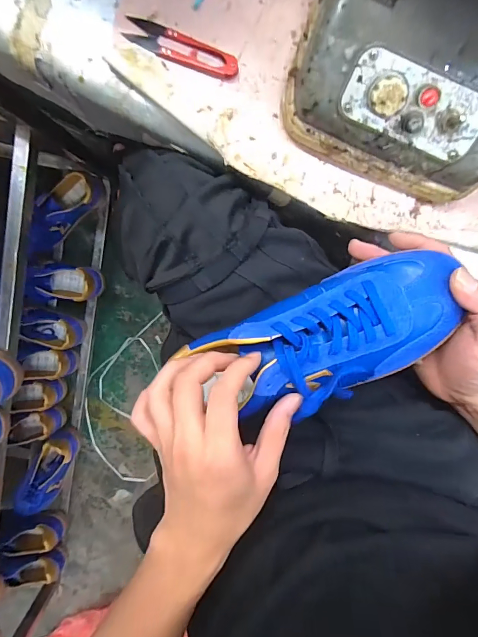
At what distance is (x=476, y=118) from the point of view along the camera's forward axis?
0.911ft

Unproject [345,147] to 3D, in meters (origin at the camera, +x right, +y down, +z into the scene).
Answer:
(0.091, -0.147, 0.319)

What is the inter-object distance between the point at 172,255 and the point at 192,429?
0.553ft

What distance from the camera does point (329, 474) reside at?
1.097 ft

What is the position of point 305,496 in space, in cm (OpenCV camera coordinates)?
(6.0, 16.1, 33.5)

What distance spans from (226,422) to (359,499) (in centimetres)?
15.9

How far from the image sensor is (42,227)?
2.762ft

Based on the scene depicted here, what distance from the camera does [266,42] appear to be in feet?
1.068

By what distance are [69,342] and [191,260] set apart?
2.128 ft

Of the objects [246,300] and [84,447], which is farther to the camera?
[84,447]

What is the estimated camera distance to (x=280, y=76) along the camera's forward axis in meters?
0.330

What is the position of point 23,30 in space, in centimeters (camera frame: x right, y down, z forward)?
(-18.8, -25.1, 32.3)

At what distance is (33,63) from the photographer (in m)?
0.337

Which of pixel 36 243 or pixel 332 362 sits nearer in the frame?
pixel 332 362

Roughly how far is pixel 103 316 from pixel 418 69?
3.186 feet

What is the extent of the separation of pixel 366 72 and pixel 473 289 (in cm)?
17.6

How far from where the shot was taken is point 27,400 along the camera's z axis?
97.3 centimetres

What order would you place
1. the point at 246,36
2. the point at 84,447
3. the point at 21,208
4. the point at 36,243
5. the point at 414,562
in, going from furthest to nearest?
the point at 84,447
the point at 36,243
the point at 21,208
the point at 246,36
the point at 414,562

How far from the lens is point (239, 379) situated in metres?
0.263

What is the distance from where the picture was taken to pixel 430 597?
23.7 centimetres

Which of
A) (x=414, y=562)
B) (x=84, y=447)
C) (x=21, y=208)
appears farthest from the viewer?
(x=84, y=447)

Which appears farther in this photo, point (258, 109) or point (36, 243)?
point (36, 243)

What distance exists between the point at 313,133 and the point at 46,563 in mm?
1193
